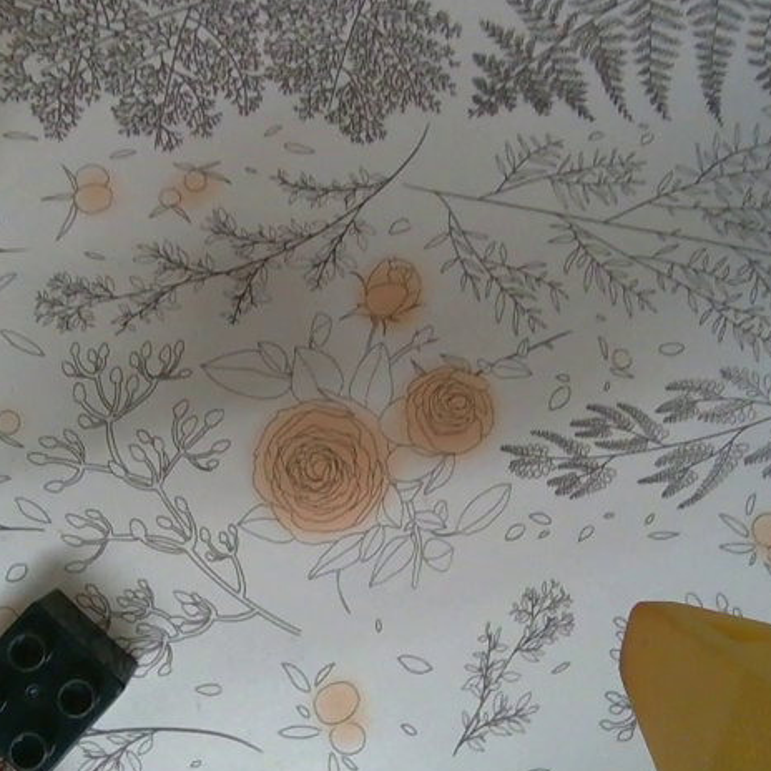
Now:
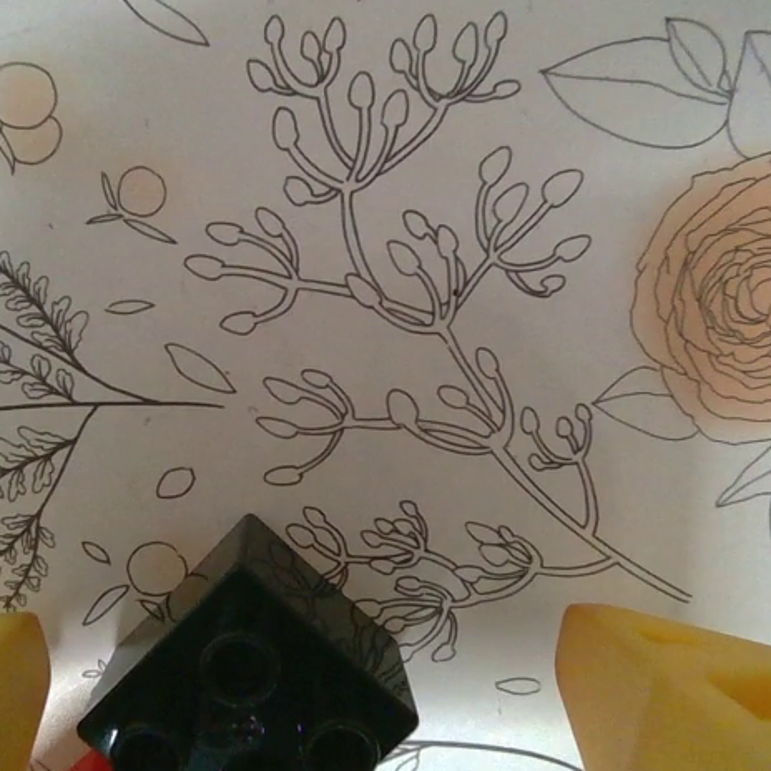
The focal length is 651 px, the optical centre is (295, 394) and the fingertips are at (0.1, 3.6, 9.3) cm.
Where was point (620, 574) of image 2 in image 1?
[260, 619]
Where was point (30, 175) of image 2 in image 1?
out of view
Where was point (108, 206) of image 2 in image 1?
out of view
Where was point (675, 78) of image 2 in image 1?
[264, 368]
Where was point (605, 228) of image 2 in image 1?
[236, 436]
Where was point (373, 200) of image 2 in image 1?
[122, 425]
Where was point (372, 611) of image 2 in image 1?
[124, 645]
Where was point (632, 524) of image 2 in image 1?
[264, 589]
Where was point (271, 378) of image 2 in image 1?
[70, 514]
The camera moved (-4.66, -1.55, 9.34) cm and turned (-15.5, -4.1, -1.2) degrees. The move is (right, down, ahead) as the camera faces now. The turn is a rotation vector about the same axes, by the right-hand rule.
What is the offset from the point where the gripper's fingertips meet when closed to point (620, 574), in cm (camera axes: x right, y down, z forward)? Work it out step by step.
Same point in image 1: (260, 619)
Lens distortion: small
With the camera's turn undone = (260, 619) rotated by (15.5, 4.1, 1.2) degrees = (305, 434)
Parallax in x = 305 - 620 = -315 px
Pixels from centre = 305 - 295 = 10 px
Depth = (focal length * move right - pixels from centre * move ahead) / parallax = (651 * (-4.66) - 10 * 9.34) / (-315) = (-3033.66 - 93.4) / (-315) = -3127.06 / (-315) = 9.9 cm
Right of the camera = (x - centre x) * depth / focal length = (620 - 295) * 9.9 / 651 = 4.9 cm
Down from the camera = (y - centre y) * depth / focal length = (574 - 394) * 9.9 / 651 = 2.7 cm
From the fingertips = (right, down, depth) - fingertips = (4.9, 2.7, 9.9) - (0.1, 3.6, 9.3) = (4.8, -0.9, 0.6) cm
Is that point where the fingertips would close? maybe
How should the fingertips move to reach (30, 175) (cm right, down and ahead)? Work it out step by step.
Same point in image 1: out of view, so can't triangulate
Estimated depth: about 8.9 cm
Right of the camera = (x - centre x) * depth / focal length = (30 - 295) * 8.9 / 651 = -3.6 cm
Down from the camera = (y - centre y) * depth / focal length = (175 - 394) * 8.9 / 651 = -3.0 cm
From the fingertips = (right, down, depth) - fingertips = (-3.6, -3.0, 8.9) - (0.1, 3.6, 9.3) = (-3.7, -6.6, -0.4) cm
Is that point where the fingertips would close? no
